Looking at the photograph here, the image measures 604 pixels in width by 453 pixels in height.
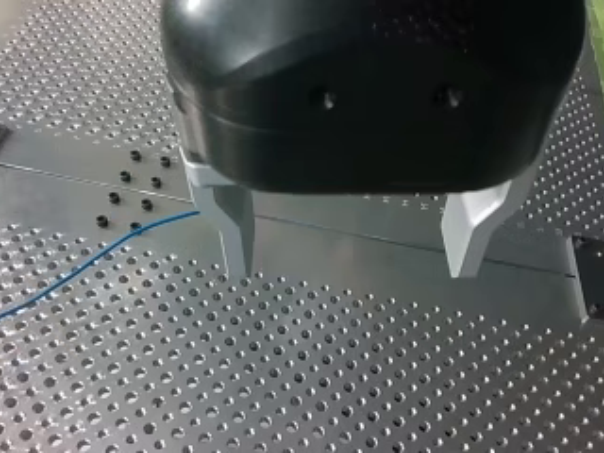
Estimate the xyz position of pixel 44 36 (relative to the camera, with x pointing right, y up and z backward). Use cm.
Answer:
(-30.5, 22.4, -69.1)

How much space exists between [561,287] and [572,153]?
209 mm

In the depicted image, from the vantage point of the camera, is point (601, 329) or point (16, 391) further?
point (601, 329)

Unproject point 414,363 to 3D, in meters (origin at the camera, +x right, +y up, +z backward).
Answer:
(0.093, -0.113, -0.469)

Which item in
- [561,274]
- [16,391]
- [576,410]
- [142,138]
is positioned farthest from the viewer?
[142,138]

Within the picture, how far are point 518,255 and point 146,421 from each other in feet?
1.226

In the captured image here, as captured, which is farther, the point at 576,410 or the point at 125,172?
the point at 125,172

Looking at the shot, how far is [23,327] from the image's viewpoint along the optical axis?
0.452 m

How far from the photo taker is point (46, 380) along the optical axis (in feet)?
1.384

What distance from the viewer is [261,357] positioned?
0.455 m

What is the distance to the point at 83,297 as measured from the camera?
0.469 m

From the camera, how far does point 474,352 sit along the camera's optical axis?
0.481 metres

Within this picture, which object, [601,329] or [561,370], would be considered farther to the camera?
[601,329]

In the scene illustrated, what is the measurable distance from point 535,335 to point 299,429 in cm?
22.9

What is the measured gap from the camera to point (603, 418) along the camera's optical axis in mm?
456

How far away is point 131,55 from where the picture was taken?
68.9cm

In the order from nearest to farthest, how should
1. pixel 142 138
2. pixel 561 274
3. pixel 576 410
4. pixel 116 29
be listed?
pixel 576 410 → pixel 561 274 → pixel 142 138 → pixel 116 29

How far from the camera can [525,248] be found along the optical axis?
1.863ft

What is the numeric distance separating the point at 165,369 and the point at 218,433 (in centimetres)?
6.5

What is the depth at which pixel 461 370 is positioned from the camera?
1.538ft

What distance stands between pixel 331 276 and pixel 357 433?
0.143m

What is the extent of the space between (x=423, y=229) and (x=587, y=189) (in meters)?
0.212

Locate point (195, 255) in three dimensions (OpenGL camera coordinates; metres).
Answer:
(-0.095, -0.026, -0.511)
